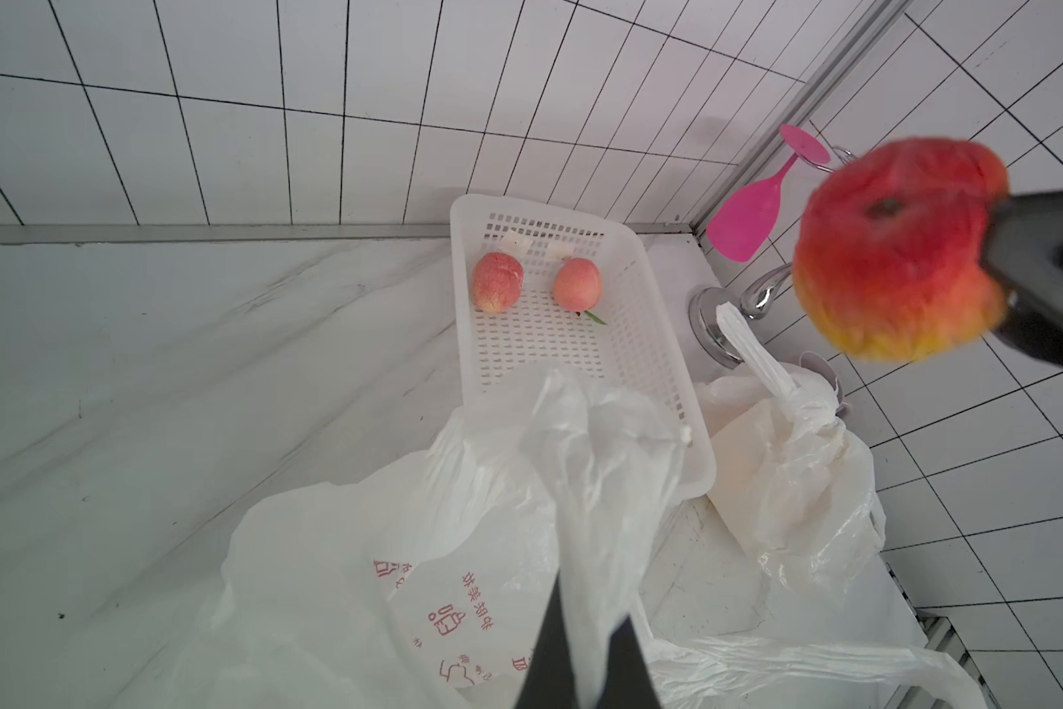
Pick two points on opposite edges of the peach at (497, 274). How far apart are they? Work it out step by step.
Physical span ≈ 6.8 cm
Edge pixels: (494, 312), (500, 253)
Apparent span = √((500 - 494)² + (312 - 253)²) = 59 px
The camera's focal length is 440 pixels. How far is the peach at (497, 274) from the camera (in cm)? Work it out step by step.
Distance = focal length × physical span / apparent span = 440 × 6.8 / 59 = 50.7 cm
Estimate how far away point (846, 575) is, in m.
0.462
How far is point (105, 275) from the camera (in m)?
0.398
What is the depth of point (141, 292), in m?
0.404
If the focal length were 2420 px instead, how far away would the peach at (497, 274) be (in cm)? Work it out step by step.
Distance = focal length × physical span / apparent span = 2420 × 6.8 / 59 = 278.9 cm
